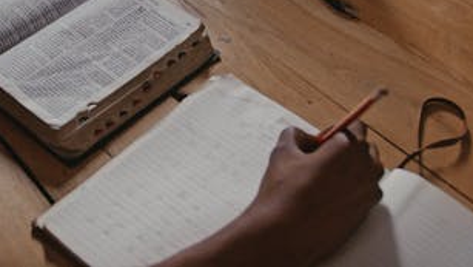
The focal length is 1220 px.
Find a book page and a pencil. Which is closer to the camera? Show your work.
Book page: pixel (91, 51), depth ≈ 121.0 cm
Pencil: pixel (352, 116), depth ≈ 105.2 cm
Comparison: 105.2 < 121.0
Answer: pencil
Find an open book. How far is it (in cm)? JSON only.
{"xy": [59, 42], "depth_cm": 122.0}
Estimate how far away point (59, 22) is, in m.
1.244
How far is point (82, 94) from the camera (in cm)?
116.5
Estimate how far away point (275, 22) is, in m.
1.277
